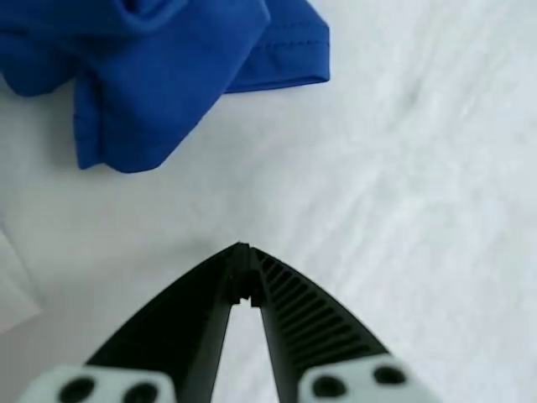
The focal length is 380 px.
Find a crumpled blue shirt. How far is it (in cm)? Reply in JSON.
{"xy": [160, 59], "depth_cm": 9.2}
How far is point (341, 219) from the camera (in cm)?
13.5
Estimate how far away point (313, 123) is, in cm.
13.4
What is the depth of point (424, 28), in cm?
13.1
